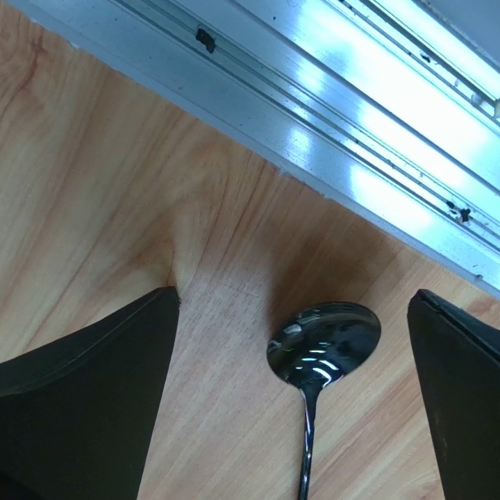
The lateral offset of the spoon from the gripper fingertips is 1.2 centimeters to the right.
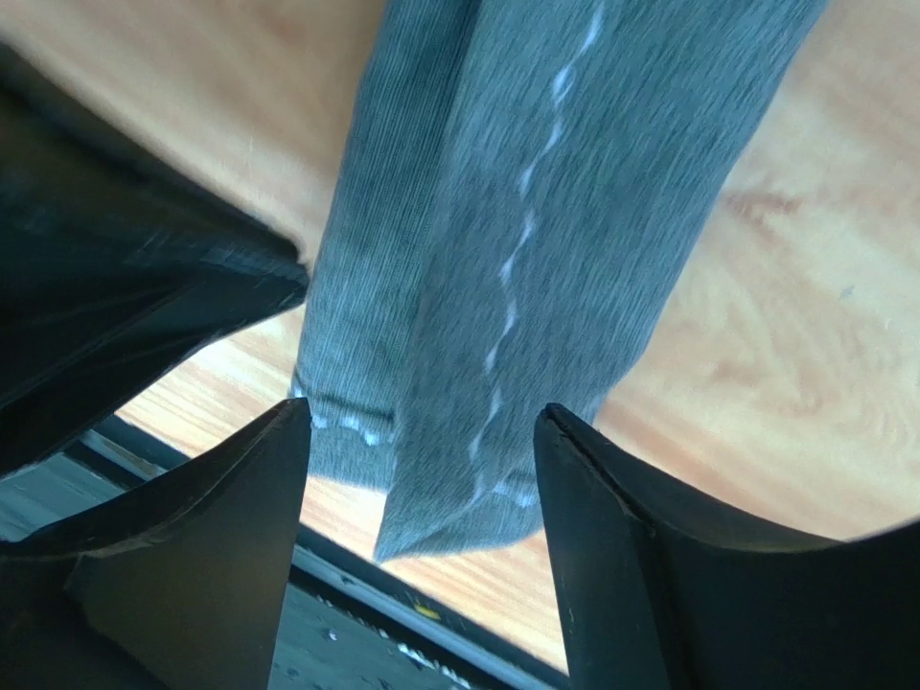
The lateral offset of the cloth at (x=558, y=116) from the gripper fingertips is 3.3 centimeters to the right.
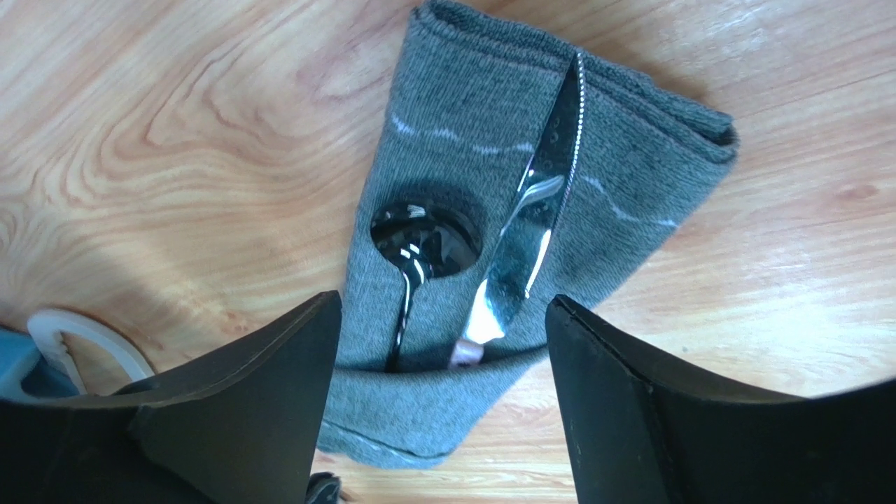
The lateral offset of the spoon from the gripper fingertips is 0.6 centimeters to the left.
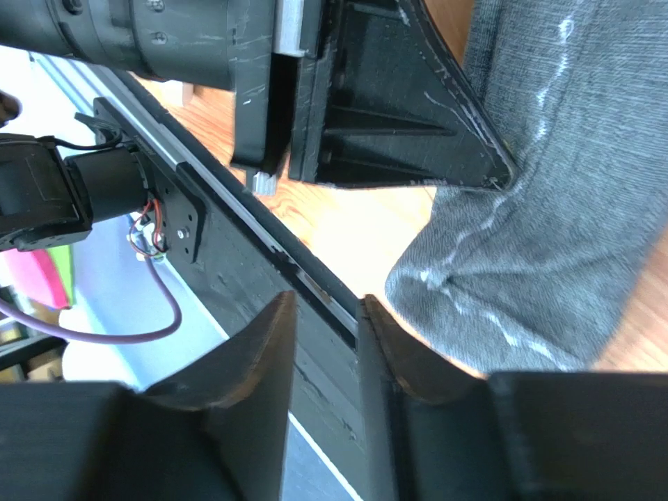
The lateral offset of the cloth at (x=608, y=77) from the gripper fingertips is 9.0 centimeters to the right.
